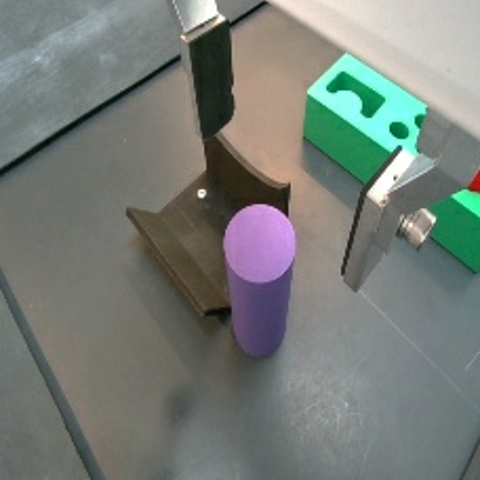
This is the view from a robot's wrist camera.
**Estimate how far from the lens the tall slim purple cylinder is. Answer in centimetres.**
22.6 cm

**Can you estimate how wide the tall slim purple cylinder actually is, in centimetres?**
4.2 cm

